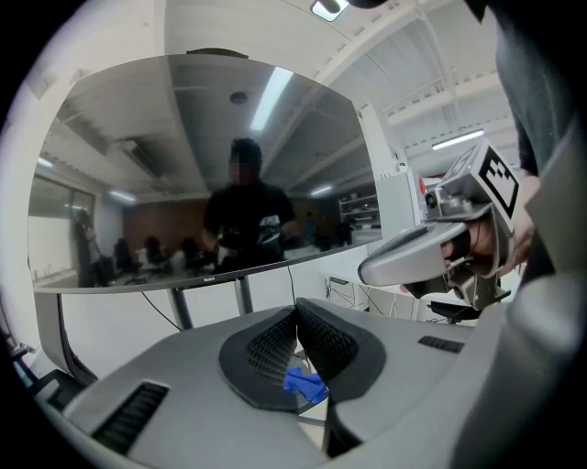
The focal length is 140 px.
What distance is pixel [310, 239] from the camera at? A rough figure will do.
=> 14 inches
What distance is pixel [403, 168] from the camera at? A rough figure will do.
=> 46 inches
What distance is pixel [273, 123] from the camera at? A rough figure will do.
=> 12 inches
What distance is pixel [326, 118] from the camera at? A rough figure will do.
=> 16 inches
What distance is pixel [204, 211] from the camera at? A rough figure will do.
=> 9 inches
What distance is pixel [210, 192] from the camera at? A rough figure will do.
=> 10 inches
